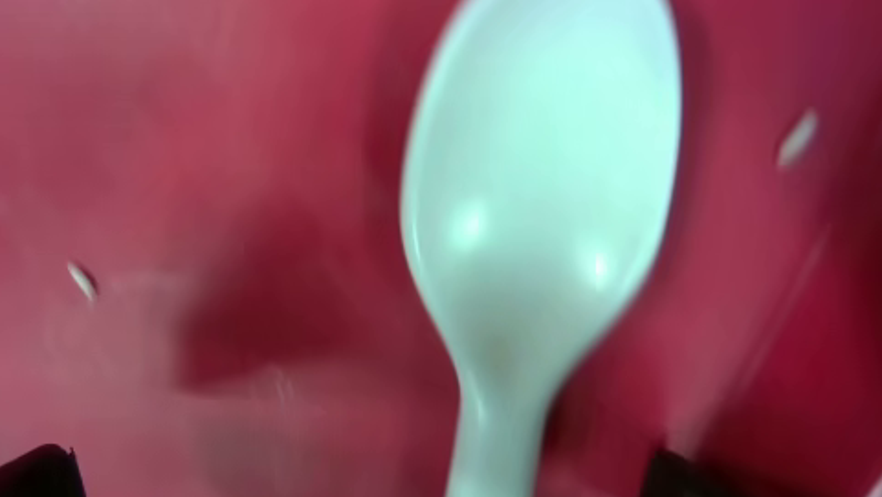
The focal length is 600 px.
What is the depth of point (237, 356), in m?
0.103
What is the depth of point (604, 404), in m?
0.092
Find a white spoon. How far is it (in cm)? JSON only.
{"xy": [538, 175], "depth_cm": 7.4}
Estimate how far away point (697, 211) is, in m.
0.080
